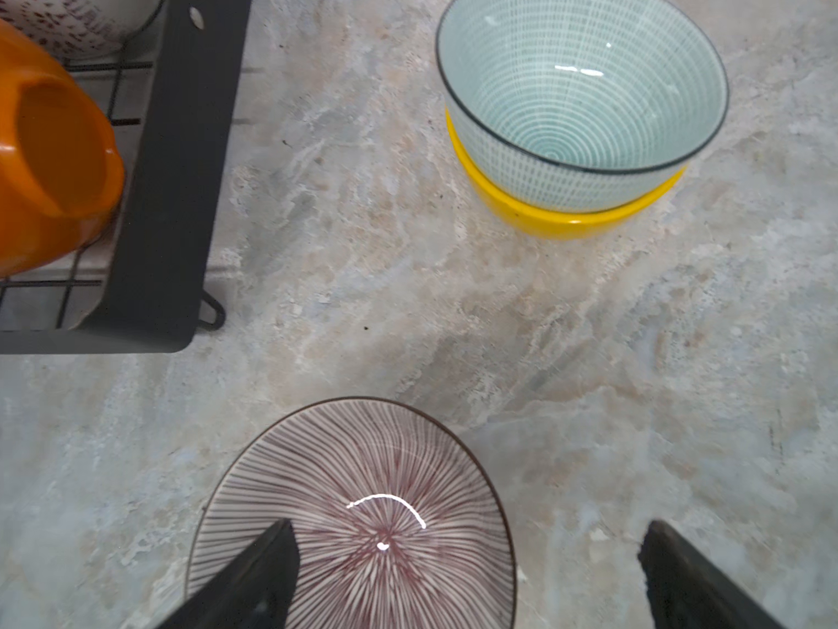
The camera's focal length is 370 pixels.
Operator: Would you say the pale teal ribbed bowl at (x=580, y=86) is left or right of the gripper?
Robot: Right.
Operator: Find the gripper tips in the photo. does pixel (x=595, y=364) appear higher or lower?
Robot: Higher.
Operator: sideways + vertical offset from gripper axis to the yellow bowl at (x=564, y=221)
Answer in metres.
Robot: Right: 0.036 metres / up: 0.057 metres.
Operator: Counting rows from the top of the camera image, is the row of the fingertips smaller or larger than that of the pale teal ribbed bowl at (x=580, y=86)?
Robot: Larger.
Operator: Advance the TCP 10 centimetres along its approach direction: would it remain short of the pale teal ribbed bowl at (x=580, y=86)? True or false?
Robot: True.
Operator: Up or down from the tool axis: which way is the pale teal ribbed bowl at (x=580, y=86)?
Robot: Up.
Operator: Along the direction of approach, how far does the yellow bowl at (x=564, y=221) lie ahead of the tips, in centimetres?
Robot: About 9.3 centimetres.
